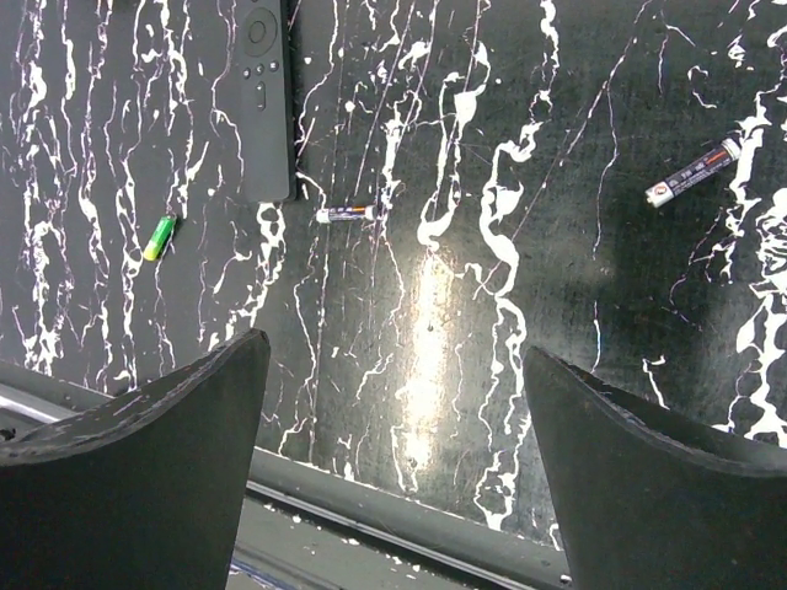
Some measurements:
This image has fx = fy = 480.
Q1. remaining gripper advance to the green battery at (156, 242) in cm?
A1. 21.1 cm

Q2. Which way is the green battery at (156, 242) from the fingertips, left or right, and how far in cm?
A2. left by 19.7 cm

Q3. gap between jaw tips and the remote control at (263, 43) in cm?
A3. 28.1 cm

